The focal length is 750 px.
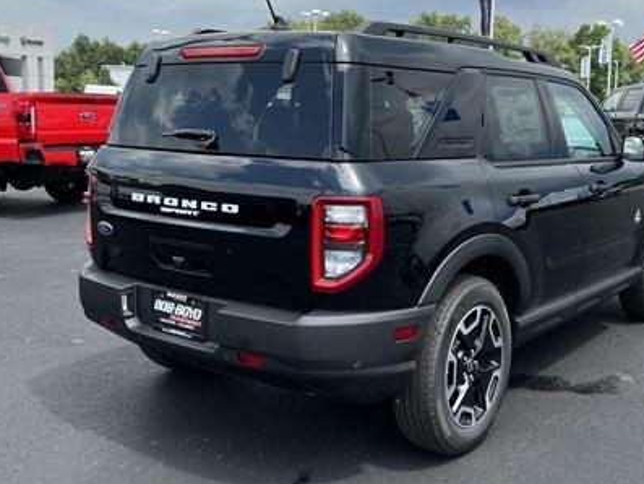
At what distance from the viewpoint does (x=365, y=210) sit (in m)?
2.85

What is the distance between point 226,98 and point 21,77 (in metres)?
63.6

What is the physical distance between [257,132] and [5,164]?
7.82m

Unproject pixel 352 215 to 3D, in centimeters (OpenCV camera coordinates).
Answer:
(12, -10, 286)

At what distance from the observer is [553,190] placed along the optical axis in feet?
12.9

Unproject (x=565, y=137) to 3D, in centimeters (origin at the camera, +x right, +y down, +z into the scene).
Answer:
(140, -60, 425)

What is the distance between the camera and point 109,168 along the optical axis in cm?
367

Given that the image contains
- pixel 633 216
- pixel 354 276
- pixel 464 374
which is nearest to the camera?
pixel 354 276

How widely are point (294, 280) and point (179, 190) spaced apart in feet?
2.35

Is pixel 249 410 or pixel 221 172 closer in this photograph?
pixel 221 172

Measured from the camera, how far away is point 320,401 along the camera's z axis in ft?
13.5

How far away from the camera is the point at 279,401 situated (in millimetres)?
4088

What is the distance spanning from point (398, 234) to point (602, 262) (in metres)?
2.15

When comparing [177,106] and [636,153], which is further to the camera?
[636,153]

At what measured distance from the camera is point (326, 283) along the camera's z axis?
2.91 m

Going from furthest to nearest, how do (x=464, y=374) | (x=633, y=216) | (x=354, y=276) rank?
(x=633, y=216), (x=464, y=374), (x=354, y=276)

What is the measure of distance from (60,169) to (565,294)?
25.2ft

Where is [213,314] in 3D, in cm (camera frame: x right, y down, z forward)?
(-45, 30, 316)

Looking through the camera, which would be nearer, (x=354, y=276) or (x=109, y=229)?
(x=354, y=276)

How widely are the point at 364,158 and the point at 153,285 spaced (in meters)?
1.18

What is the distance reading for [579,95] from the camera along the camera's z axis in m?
4.64

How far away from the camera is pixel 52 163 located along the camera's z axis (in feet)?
31.7

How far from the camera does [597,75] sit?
7468cm
